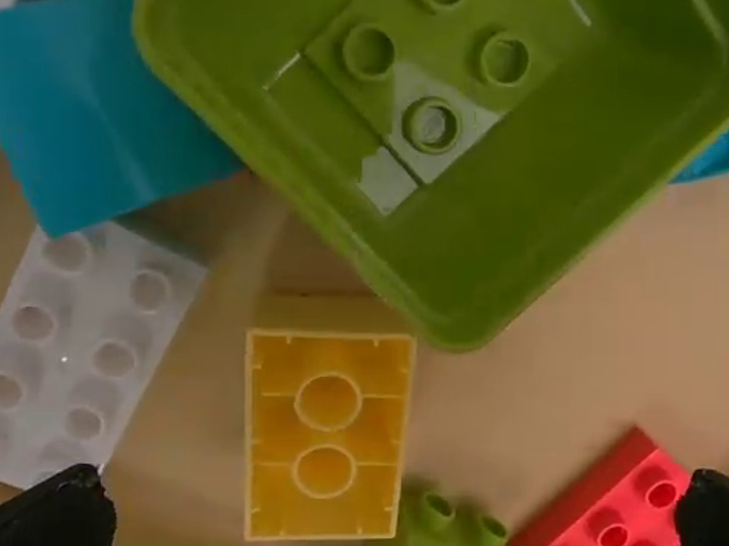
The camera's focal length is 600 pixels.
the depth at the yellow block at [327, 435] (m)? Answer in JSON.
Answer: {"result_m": 0.121}
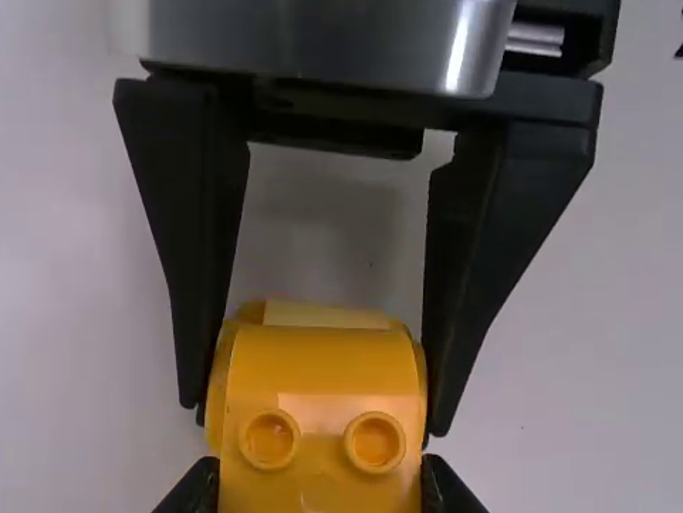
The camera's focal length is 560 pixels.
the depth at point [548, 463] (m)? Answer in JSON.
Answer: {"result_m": 0.167}
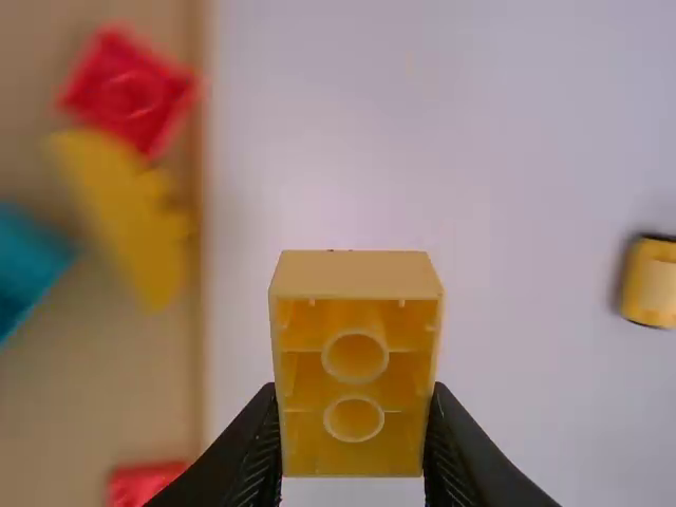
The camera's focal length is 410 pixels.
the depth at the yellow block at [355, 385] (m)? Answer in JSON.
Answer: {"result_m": 0.083}
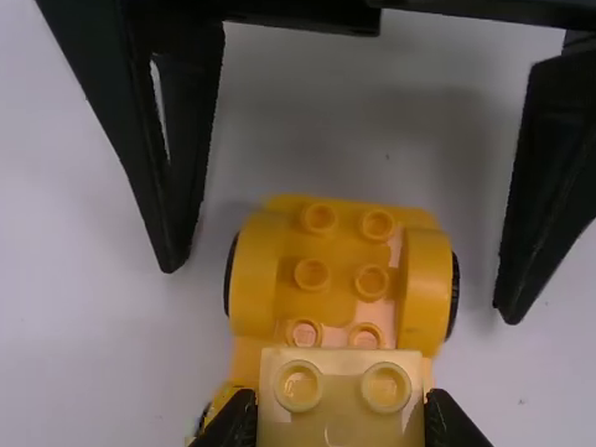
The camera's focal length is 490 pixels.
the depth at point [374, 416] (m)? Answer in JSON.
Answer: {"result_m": 0.088}
